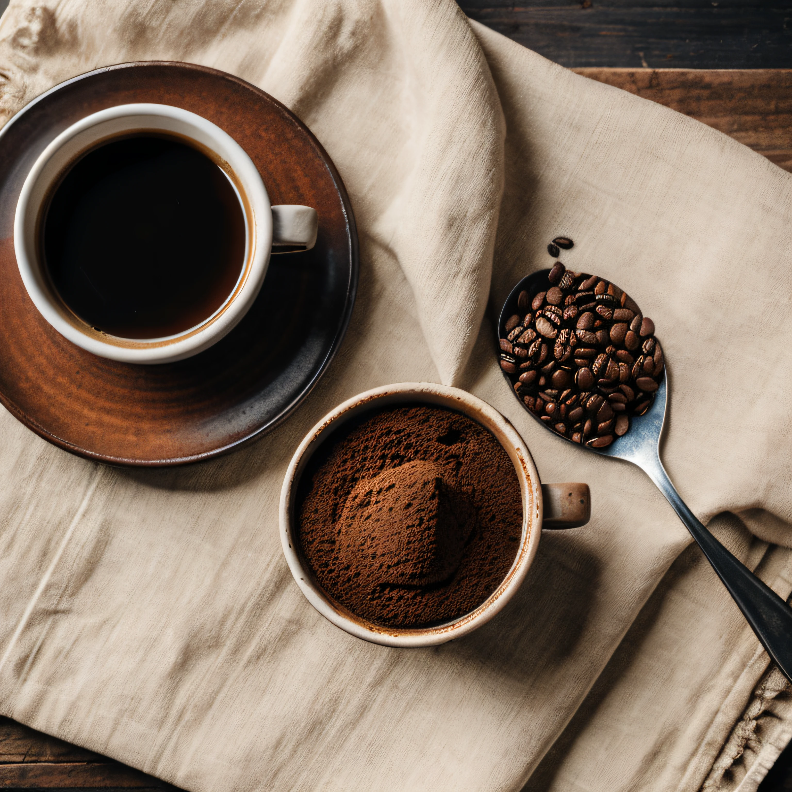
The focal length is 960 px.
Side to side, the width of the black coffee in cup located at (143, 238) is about 2.8 inches.
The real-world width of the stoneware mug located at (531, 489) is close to 3.3 inches.
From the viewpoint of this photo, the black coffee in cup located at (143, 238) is 13.0 inches away.
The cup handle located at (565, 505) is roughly 0.6 inches across.
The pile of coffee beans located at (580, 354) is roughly 2.3 inches across.
